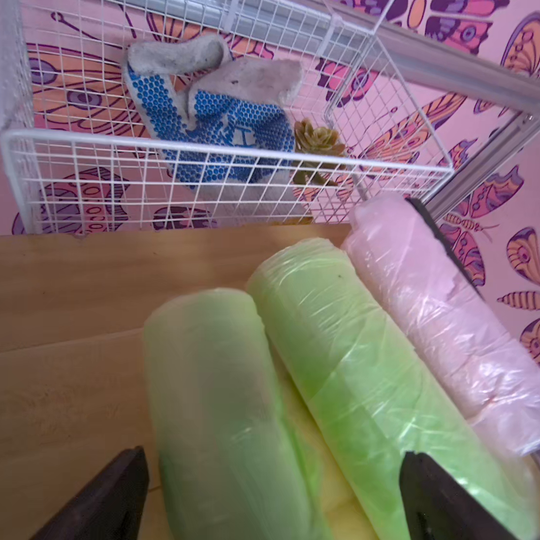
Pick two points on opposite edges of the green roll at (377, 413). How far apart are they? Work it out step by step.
Physical span ~ 5.1 cm
Edges: (326, 443), (435, 380)
Apparent span = sqrt((435 - 326)**2 + (443 - 380)**2) = 126 px
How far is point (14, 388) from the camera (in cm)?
11.5
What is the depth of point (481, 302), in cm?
17.4
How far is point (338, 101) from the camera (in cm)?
38.5
